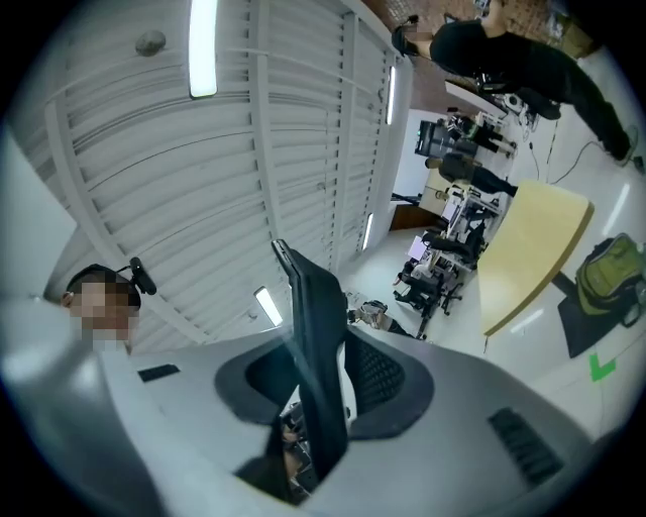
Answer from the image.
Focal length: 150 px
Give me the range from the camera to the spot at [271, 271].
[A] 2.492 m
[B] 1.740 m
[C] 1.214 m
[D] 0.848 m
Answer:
[A]
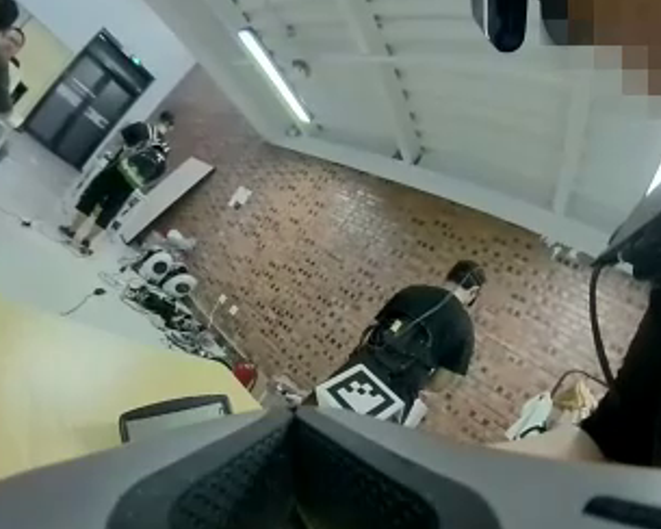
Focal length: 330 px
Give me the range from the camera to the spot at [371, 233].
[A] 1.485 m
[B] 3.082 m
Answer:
[B]
